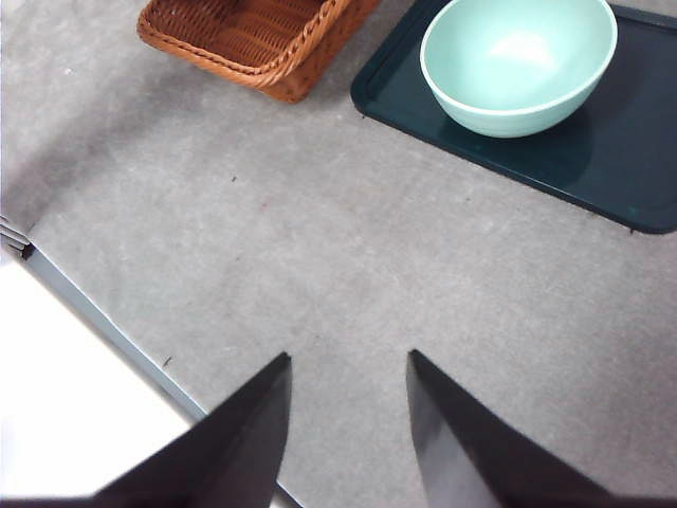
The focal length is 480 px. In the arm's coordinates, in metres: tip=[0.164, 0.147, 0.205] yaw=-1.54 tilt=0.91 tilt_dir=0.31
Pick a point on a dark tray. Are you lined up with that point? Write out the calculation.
Dark tray: at (607, 159)
Where the gripper would land, going straight down: (450, 447)
Offset right in the image ≈ 0.120 m
Offset up in the image ≈ 0.174 m
Image right, in the arm's axes = (cos(yaw), sin(yaw)) = (cos(-1.54), sin(-1.54)) = (0.031, -1.000)
Image up, in the arm's axes = (-sin(yaw), cos(yaw)) = (1.000, 0.031)
Move = offset right × image right + offset up × image up = 0.120 × (0.031, -1.000) + 0.174 × (1.000, 0.031) = (0.178, -0.115) m
Goal = tip + move = (0.164, 0.147) + (0.178, -0.115) = (0.342, 0.032) m
Length of the move = √(0.178² + (-0.115)²) = 0.212 m
Lined up (within 0.02 m)? 0.212 ≥ 0.02, so no
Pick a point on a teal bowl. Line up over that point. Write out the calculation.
Teal bowl: at (511, 66)
Where the gripper would land, going straight down: (450, 447)
Offset right in the image ≈ 0.073 m
Offset up in the image ≈ 0.269 m
Image right, in the arm's axes = (cos(yaw), sin(yaw)) = (cos(-1.54), sin(-1.54)) = (0.031, -1.000)
Image up, in the arm's axes = (-sin(yaw), cos(yaw)) = (1.000, 0.031)
Move = offset right × image right + offset up × image up = 0.073 × (0.031, -1.000) + 0.269 × (1.000, 0.031) = (0.271, -0.065) m
Goal = tip + move = (0.164, 0.147) + (0.271, -0.065) = (0.435, 0.082) m
Length of the move = √(0.271² + (-0.065)²) = 0.279 m
Lined up before moving (within 0.02 m)? 0.279 ≥ 0.02, so no
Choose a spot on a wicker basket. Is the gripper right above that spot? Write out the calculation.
Wicker basket: at (273, 47)
Where the gripper would land, going straight down: (450, 447)
Offset right in the image ≈ -0.128 m
Offset up in the image ≈ 0.352 m
Image right, in the arm's axes = (cos(yaw), sin(yaw)) = (cos(-1.54), sin(-1.54)) = (0.031, -1.000)
Image up, in the arm's axes = (-sin(yaw), cos(yaw)) = (1.000, 0.031)
Move = offset right × image right + offset up × image up = -0.128 × (0.031, -1.000) + 0.352 × (1.000, 0.031) = (0.348, 0.139) m
Goal = tip + move = (0.164, 0.147) + (0.348, 0.139) = (0.512, 0.286) m
Length of the move = √(0.348² + 0.139²) = 0.375 m
Lined up (within 0.02 m)? 0.375 ≥ 0.02, so no
